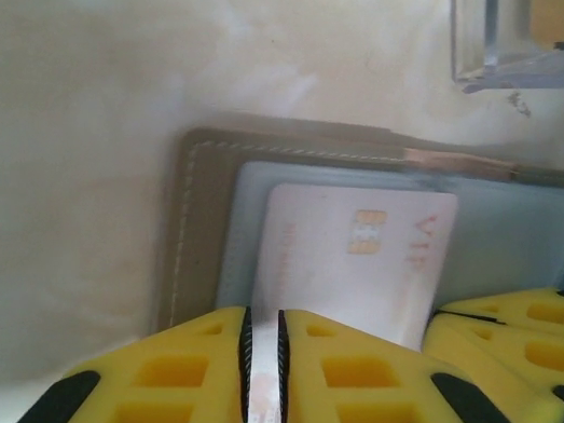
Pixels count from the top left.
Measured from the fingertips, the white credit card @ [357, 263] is 3.0 cm away.
